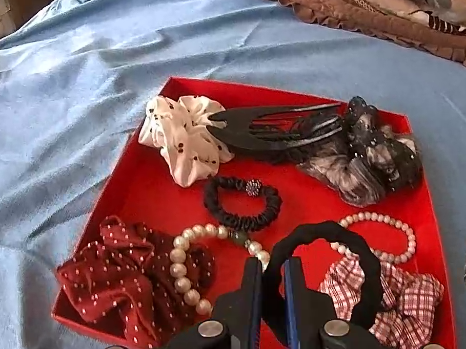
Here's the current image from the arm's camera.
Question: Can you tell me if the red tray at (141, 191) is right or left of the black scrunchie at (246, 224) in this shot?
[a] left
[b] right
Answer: [a] left

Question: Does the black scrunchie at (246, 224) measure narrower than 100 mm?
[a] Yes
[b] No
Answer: [a] Yes

